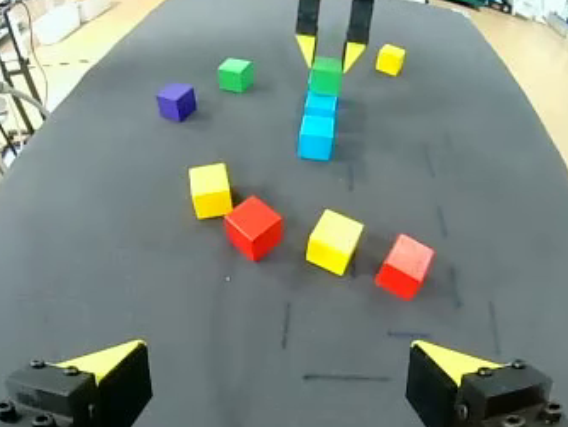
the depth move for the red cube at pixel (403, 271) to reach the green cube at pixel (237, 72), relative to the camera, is farther
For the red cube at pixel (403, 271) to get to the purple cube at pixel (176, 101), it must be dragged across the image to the left.
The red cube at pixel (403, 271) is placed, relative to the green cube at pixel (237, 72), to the right in this shot.
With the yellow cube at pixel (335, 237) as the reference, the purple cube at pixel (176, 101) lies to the left in the picture.
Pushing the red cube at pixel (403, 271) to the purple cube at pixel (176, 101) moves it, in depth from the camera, farther
